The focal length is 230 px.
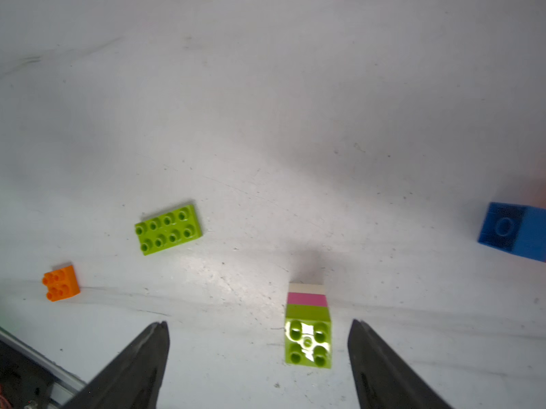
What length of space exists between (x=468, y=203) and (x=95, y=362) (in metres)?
0.398

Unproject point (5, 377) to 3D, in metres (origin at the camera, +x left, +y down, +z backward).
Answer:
(0.329, 0.198, -0.262)

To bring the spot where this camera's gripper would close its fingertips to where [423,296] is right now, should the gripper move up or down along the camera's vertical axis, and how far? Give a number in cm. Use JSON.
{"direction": "down", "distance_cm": 2.1}

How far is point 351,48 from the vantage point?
195 millimetres

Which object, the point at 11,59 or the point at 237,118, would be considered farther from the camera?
the point at 11,59

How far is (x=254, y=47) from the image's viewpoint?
0.670ft

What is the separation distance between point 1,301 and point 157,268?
0.219m

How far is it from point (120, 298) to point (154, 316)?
4.2cm

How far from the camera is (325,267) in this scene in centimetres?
20.9

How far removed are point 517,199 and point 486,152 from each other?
0.041 metres

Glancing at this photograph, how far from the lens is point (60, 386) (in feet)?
0.850

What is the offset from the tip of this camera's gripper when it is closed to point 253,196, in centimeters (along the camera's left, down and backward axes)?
(1.4, -5.8, -11.8)

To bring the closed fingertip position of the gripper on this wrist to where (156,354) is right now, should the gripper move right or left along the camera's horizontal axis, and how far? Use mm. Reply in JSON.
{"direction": "left", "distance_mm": 38}

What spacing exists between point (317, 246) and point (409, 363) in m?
0.122

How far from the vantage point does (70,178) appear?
23.7 centimetres

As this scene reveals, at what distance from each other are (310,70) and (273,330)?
0.223 meters

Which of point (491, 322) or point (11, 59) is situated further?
point (11, 59)

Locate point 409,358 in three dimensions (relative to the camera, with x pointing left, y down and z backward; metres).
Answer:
(-0.117, 0.124, -0.205)

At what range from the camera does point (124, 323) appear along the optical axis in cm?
24.1

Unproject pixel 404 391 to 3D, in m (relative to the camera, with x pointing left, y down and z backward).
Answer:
(-0.036, 0.048, -0.066)

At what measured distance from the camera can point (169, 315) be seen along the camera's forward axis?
233mm

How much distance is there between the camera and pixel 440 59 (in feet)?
0.615

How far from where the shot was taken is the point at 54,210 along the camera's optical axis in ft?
0.797

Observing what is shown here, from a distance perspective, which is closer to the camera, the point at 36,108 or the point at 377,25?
the point at 377,25

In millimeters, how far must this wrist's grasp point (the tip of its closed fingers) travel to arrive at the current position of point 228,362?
168
